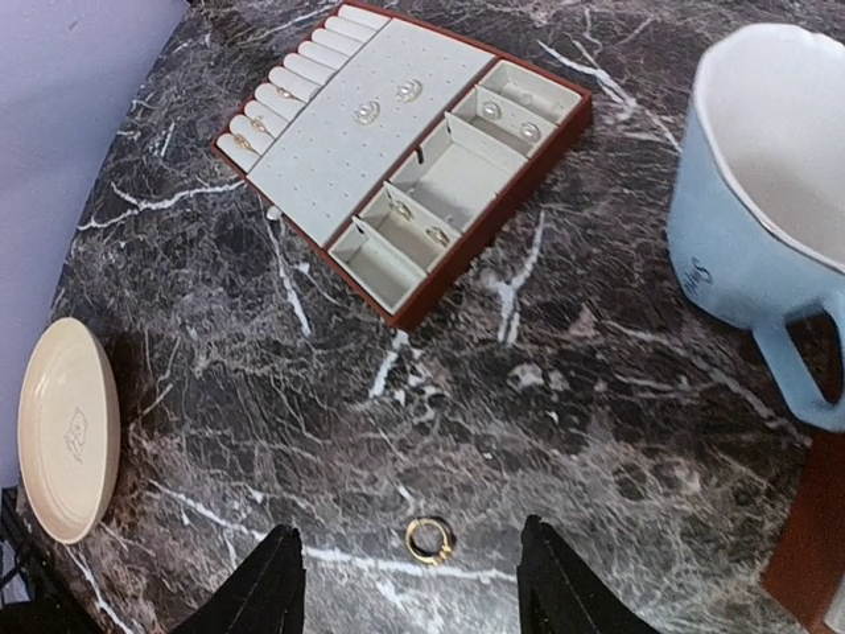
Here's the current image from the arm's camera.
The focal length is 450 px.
Prompt: Robot, how far forward along the approach axis is the cream slotted tray at (69,415) from your fingertips?
Response: About 19.6cm, forward only.

Prompt: Test item: indicate whether the blue mug is located left or right of the gripper.
Response: Pretty sure it's right.

Prompt: In the gripper's own coordinates, how far up or down is the blue mug from its approach axis?
Response: Target offset 6.9cm up.

Prompt: Is the cream slotted tray at (69,415) located at the right of the gripper, in this picture? (Y/N)
Response: N

Prompt: How far is the blue mug in front of your fingers, counting only the gripper's forward direction?
Response: Estimated 2.5cm.

